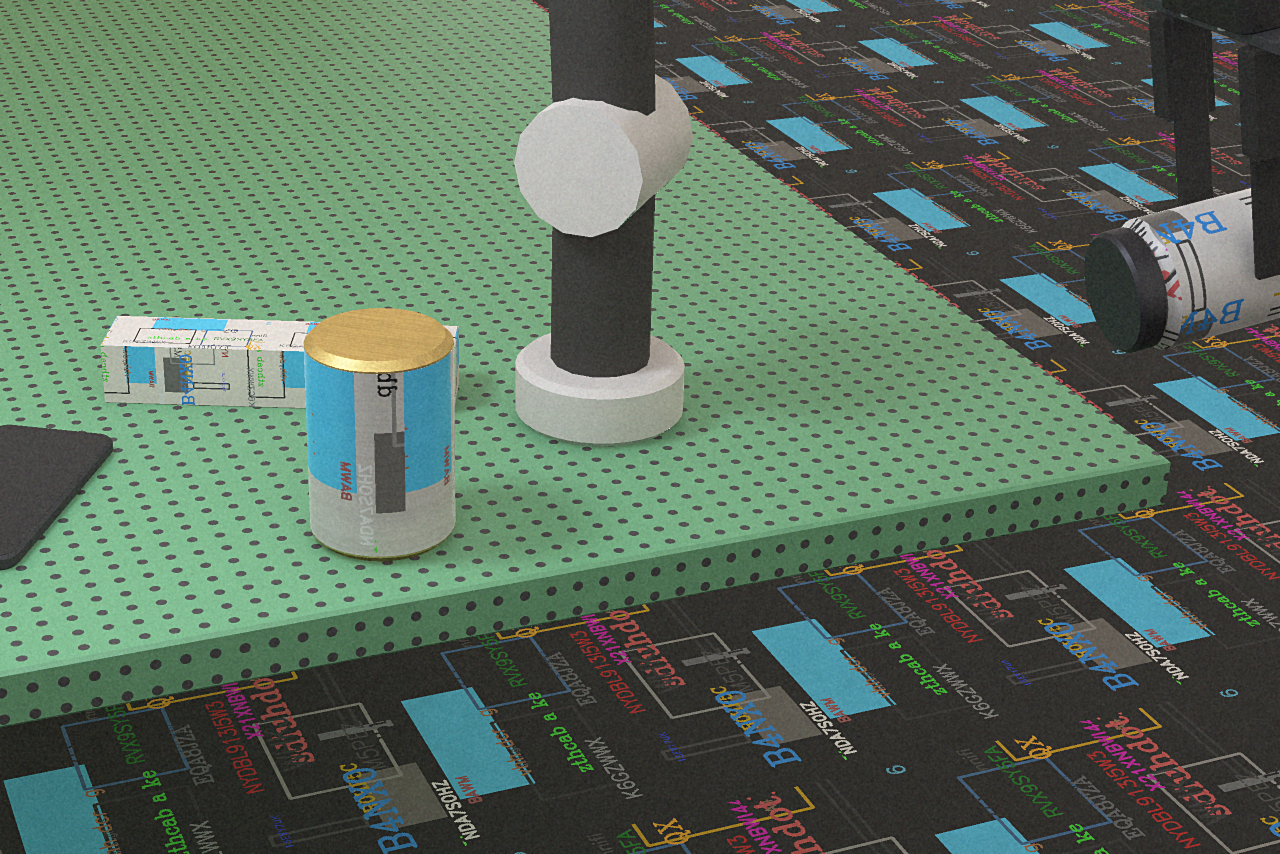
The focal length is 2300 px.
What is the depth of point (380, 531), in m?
1.141
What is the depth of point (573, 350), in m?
1.274
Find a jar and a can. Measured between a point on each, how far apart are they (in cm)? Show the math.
Jar: pixel (1179, 276), depth ~ 110.6 cm
Can: pixel (380, 433), depth ~ 111.8 cm
Difference across the image ~ 39.3 cm
Depth difference = 111.8 - 110.6 = 1.2 cm
Total distance = sqrt(difference across the image**2 + depth difference**2) = sqrt(39.3**2 + 1.2**2) = 39.3 cm
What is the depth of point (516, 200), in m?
1.630
